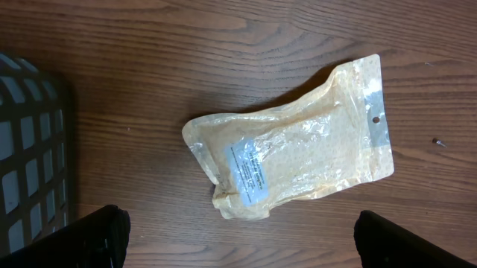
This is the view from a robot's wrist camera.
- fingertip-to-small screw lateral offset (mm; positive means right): 269
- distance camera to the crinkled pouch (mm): 269
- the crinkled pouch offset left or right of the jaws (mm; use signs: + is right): 67
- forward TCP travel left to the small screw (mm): 219
